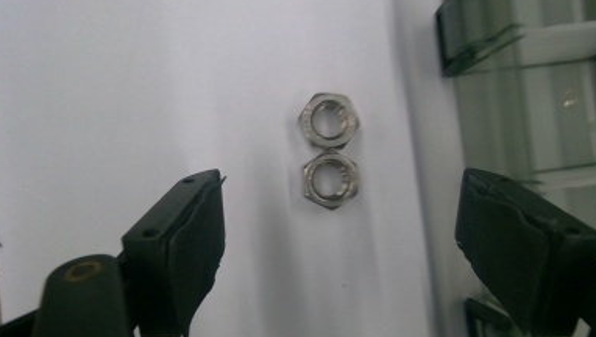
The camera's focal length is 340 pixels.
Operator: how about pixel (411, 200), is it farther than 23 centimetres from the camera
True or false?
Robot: False.
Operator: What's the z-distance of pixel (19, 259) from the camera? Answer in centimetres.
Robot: 13.6
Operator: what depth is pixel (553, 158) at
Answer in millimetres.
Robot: 144
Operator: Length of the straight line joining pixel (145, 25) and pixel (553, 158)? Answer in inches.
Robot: 7.1
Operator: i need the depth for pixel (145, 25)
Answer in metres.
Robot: 0.138
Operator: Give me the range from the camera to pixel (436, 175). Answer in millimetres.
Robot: 143
